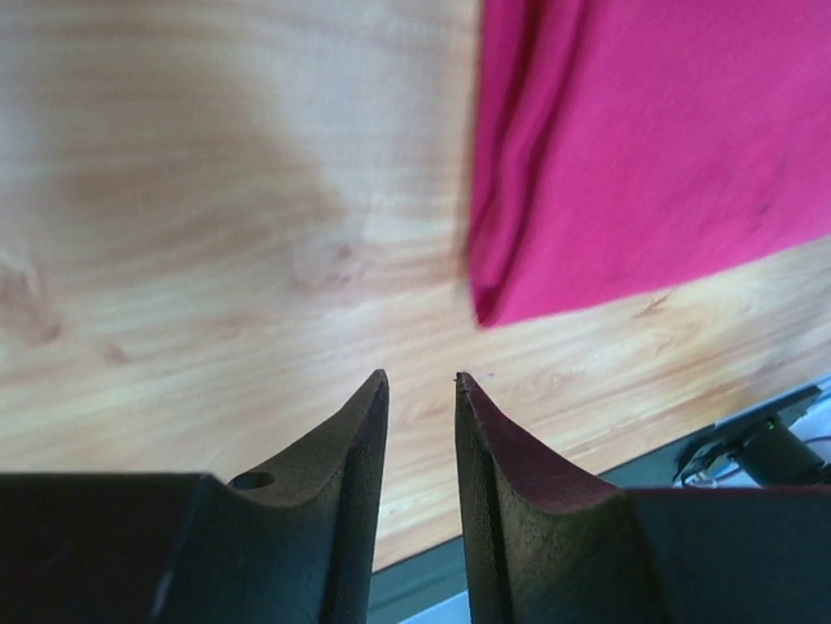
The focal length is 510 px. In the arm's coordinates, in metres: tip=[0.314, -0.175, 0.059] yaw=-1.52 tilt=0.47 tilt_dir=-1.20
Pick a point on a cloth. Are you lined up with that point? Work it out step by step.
Cloth: at (653, 133)
Spot straight below the gripper: (361, 288)
Error right in the image ≈ 0.104 m
Error up in the image ≈ 0.048 m
Image right, in the arm's axes = (cos(yaw), sin(yaw)) = (cos(-1.52), sin(-1.52)) = (0.051, -0.999)
Image up, in the arm's axes = (-sin(yaw), cos(yaw)) = (0.999, 0.051)
Move = error right × image right + error up × image up = 0.104 × (0.051, -0.999) + 0.048 × (0.999, 0.051) = (0.053, -0.101) m
New position = tip + move = (0.314, -0.175) + (0.053, -0.101) = (0.367, -0.276) m
Length of the move = √(0.053² + (-0.101)²) = 0.114 m
Lined up (within 0.02 m)? 0.114 ≥ 0.02, so no
